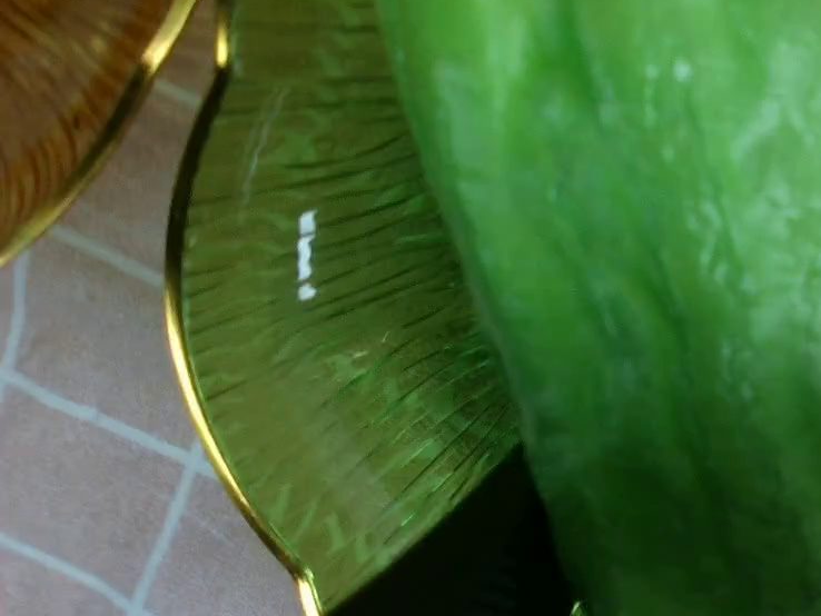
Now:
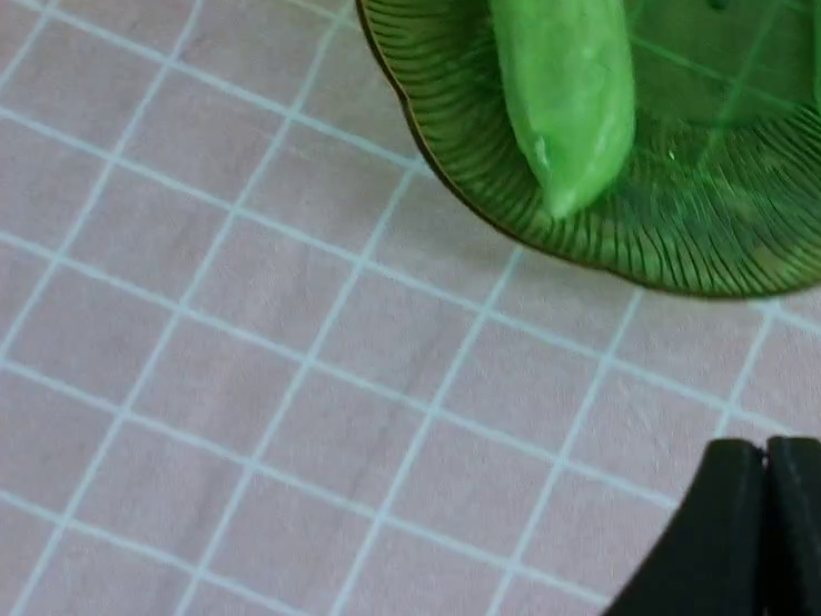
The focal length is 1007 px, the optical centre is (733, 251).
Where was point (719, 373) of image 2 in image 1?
out of view
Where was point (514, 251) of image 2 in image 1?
out of view
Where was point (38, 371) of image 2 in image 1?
out of view
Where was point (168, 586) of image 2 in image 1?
out of view
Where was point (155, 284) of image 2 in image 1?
out of view
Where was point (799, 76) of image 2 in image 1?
out of view
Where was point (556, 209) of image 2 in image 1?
out of view
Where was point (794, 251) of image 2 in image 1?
out of view
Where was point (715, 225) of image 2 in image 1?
out of view
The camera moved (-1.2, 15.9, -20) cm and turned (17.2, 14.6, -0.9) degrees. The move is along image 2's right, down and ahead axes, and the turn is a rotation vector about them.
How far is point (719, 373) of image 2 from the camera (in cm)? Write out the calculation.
In image 1: out of view, so can't triangulate
Estimated depth ≈ 37.1 cm
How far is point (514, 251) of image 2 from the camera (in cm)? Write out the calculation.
In image 1: out of view, so can't triangulate
Estimated depth ≈ 36.8 cm
